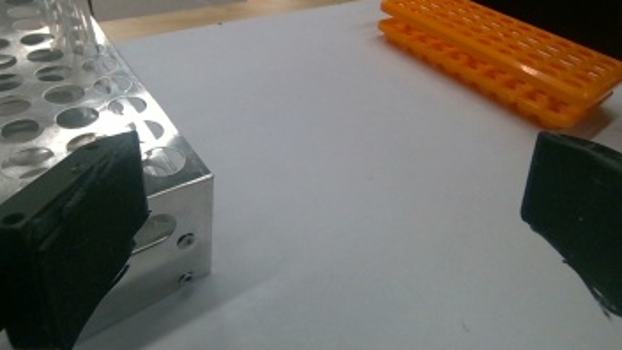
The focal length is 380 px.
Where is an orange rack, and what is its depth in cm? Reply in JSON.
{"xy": [545, 75], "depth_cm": 34.3}
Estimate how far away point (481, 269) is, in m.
0.227
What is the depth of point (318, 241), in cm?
22.9
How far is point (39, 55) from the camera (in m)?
0.222
